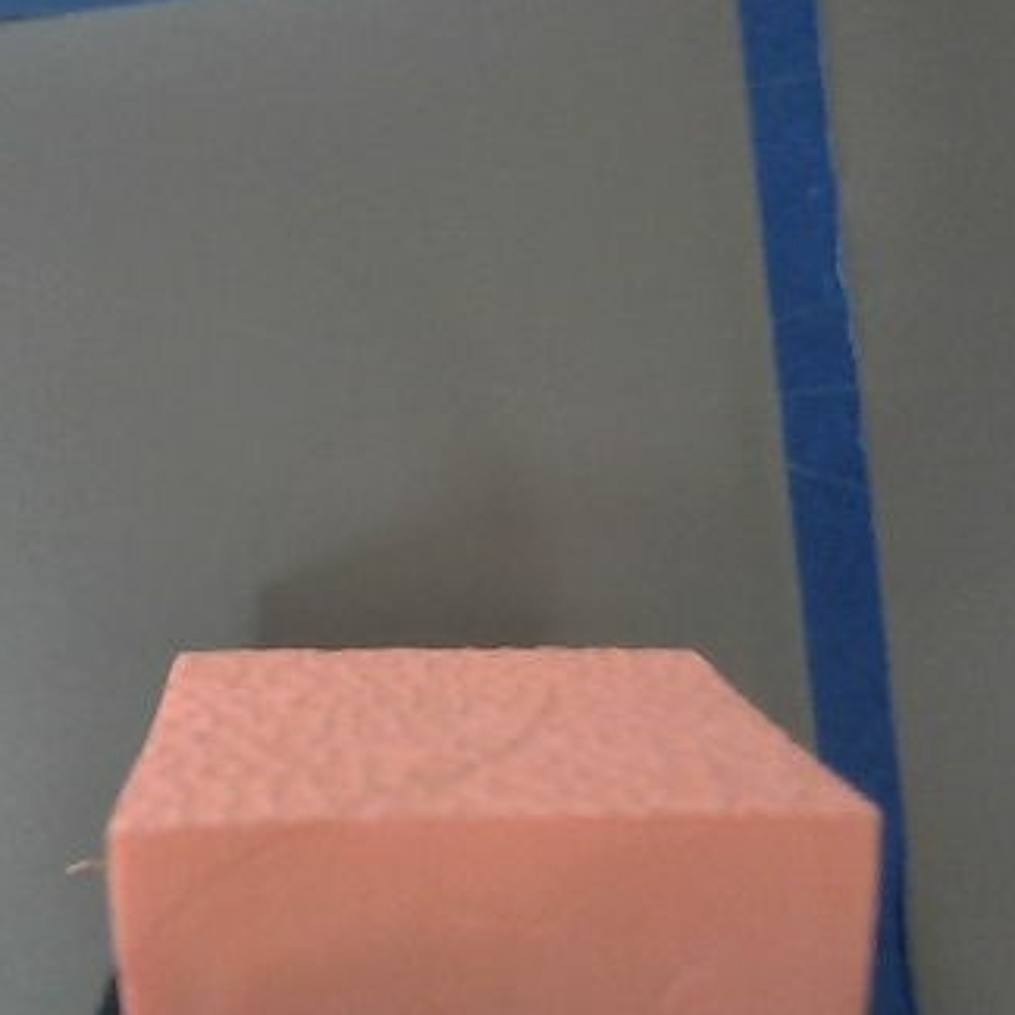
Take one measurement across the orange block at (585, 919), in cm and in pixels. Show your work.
Real size ≈ 5.8 cm
Edges: (114, 919), (872, 919)
Size in pixels = 872 − 114 = 758 px
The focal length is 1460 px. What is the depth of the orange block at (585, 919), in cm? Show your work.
Depth = focal length × real size / size in pixels = 1460 × 5.8 / 758 = 11.2 cm
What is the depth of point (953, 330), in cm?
18.1
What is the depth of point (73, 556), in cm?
18.9
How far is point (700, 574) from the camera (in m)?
0.184
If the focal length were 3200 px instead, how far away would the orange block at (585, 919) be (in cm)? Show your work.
Depth = focal length × real size / size in pixels = 3200 × 5.8 / 758 = 24.5 cm
